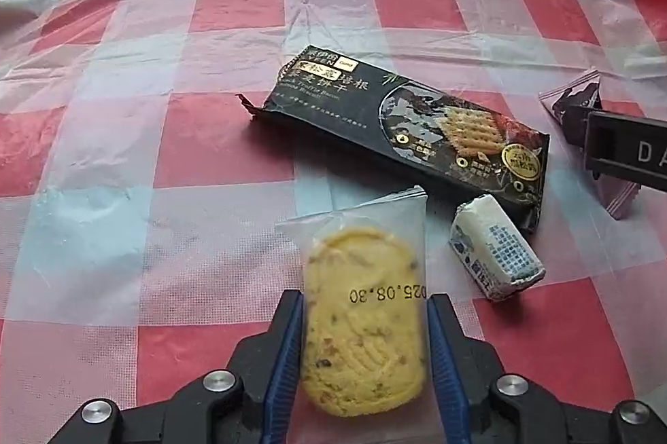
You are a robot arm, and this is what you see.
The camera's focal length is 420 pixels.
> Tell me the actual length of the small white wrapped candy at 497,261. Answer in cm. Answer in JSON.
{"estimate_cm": 3.5}
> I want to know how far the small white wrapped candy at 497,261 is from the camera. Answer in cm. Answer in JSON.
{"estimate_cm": 12.8}
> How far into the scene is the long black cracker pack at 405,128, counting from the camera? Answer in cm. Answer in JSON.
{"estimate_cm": 16.4}
